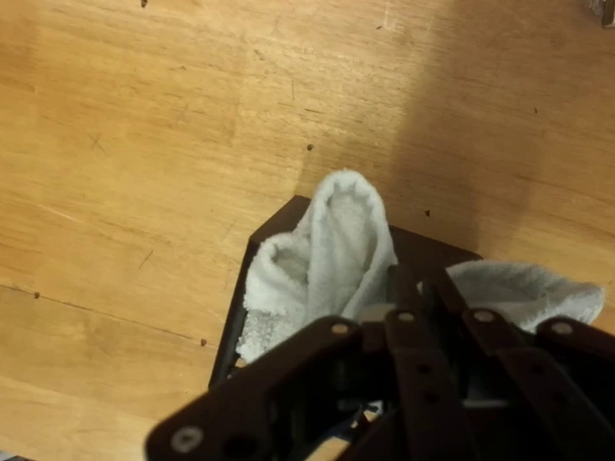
Find the distance between the box at (434, 248) and the spot at pixel (514, 165).
A: 4 cm
B: 8 cm
C: 15 cm
B
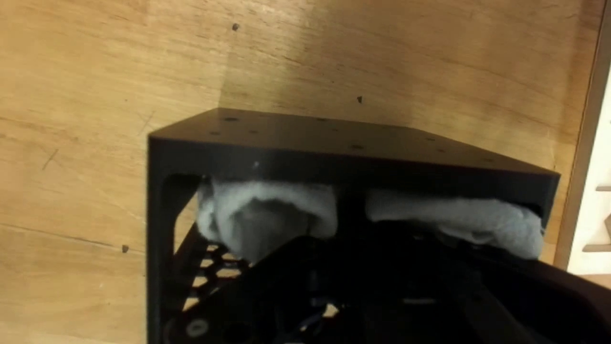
Find the distance between the white towel at (453, 212) and the spot at pixel (212, 57).
A: 17 cm
B: 35 cm
A
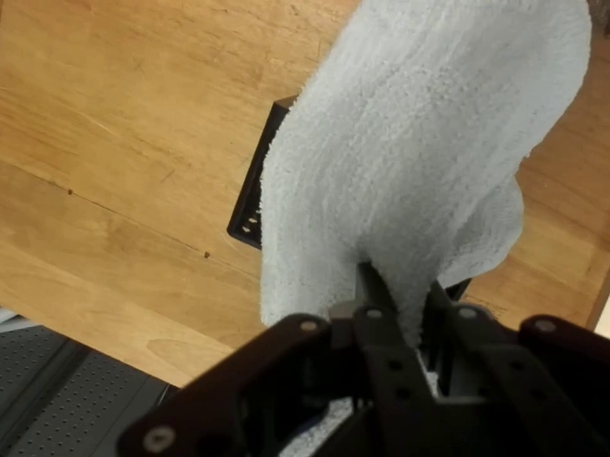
Find the distance between the spot at pixel (70, 25) and the towel at (410, 146).
A: 16 cm
B: 34 cm
C: 50 cm
D: 23 cm
B
